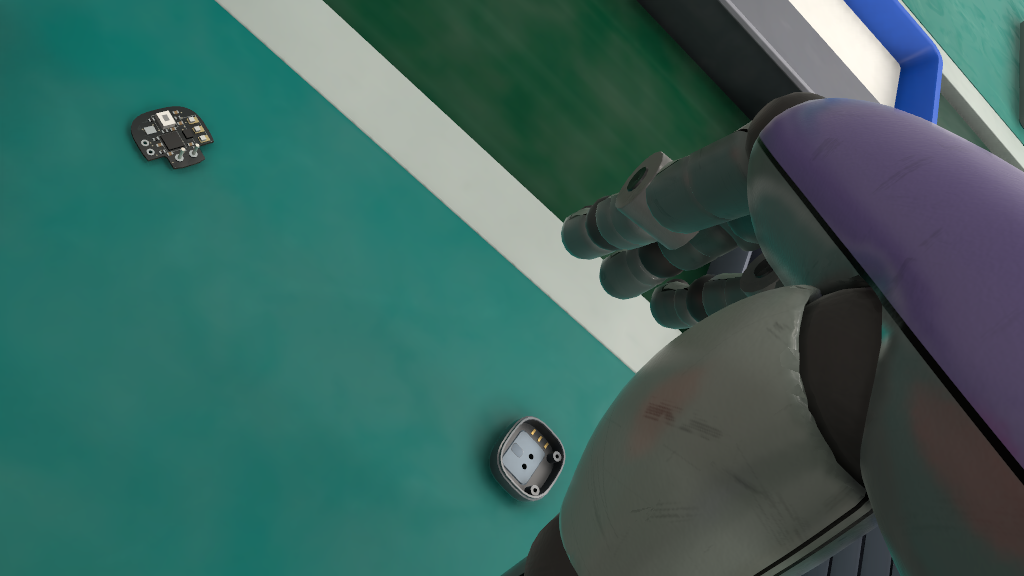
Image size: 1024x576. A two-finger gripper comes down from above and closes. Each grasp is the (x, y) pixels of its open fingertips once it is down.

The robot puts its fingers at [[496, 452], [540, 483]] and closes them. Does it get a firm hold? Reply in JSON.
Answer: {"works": false, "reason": "too_narrow"}

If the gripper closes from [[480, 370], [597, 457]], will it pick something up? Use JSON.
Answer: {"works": false, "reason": "slips"}

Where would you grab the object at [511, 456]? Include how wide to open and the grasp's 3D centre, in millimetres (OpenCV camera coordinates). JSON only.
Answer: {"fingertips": [[478, 415], [564, 503]], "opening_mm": 50, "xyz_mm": [4, 66, 293]}

